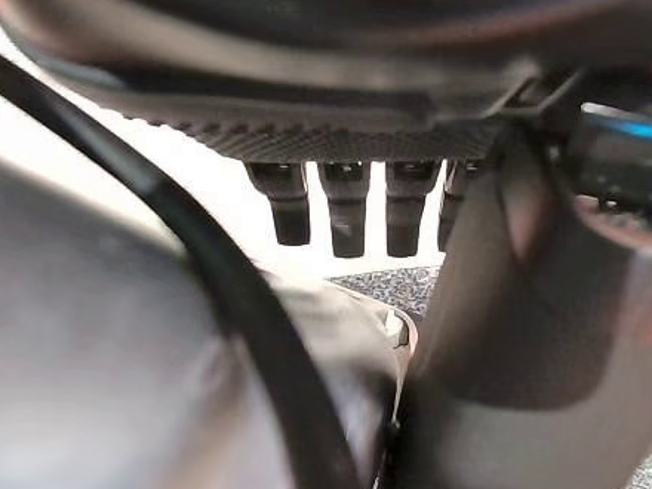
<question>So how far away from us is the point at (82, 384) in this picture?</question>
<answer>2.6 in</answer>
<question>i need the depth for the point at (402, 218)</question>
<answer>5.9 in</answer>
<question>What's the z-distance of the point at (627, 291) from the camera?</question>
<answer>2.2 in</answer>
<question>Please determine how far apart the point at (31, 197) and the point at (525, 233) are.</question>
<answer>3.0 in</answer>
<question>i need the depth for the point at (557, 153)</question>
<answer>2.3 in</answer>
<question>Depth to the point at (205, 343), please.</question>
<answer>2.7 in</answer>
